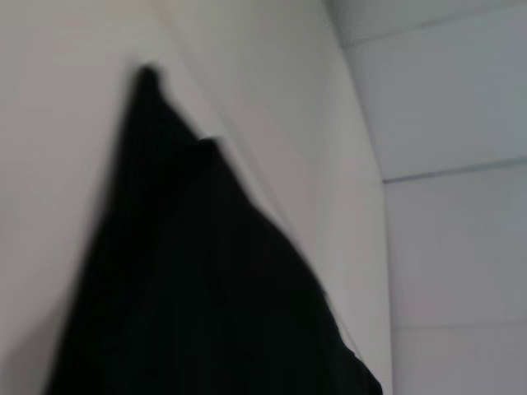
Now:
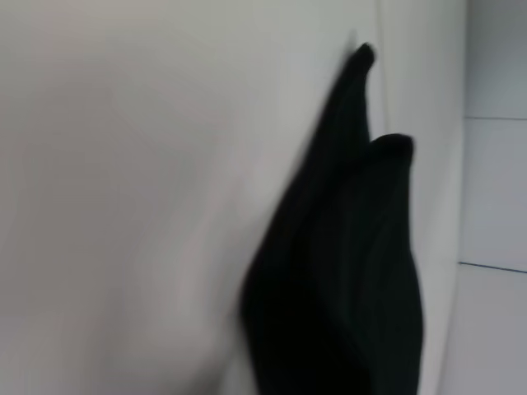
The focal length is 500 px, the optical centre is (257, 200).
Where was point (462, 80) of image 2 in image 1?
[322, 18]
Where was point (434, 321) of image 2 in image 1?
[362, 249]
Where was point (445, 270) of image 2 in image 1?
[363, 198]
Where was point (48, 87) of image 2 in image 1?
out of view
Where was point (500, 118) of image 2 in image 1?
[371, 40]
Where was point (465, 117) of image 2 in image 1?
[341, 49]
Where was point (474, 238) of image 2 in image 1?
[388, 155]
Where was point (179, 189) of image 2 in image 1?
out of view
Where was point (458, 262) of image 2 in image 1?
[381, 182]
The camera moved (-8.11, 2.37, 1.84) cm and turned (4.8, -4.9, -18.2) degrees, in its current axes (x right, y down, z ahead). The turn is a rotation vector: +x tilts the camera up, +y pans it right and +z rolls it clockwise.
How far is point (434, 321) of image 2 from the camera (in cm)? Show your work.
Match in image 1: (362, 249)
Lens distortion: small
Without the rotation = (362, 249) rotated by (-4.8, 4.9, 18.2) degrees = (381, 331)
Disparity in x = 381 - 434 = -53 px
Pixels from centre = 381 - 257 = 124 px
Depth = (focal length · move right - pixels from centre · move ahead) / disparity = (500 · (-8.11) - 124 · 1.84) / (-53) = (-4055 - 228.16) / (-53) = -4283.16 / (-53) = 80.8 cm
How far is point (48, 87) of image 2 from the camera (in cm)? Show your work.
Match in image 1: out of view, so can't triangulate
Estimated depth ≈ 10.3 cm
